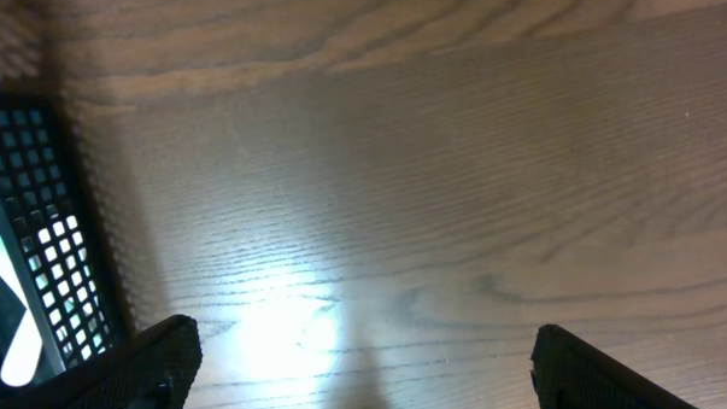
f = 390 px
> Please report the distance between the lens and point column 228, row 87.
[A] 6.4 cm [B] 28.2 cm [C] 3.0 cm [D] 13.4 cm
[B]
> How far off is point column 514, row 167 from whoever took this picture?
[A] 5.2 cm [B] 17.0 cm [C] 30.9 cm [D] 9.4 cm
[C]
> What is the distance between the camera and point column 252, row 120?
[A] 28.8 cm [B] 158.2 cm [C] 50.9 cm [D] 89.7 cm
[A]
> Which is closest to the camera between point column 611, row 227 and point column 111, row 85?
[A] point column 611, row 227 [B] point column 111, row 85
[B]
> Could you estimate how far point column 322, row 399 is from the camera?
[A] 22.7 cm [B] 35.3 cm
[B]
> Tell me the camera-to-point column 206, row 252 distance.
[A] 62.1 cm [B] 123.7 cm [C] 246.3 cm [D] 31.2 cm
[D]
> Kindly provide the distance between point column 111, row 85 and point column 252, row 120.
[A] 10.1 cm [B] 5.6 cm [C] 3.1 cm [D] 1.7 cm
[A]
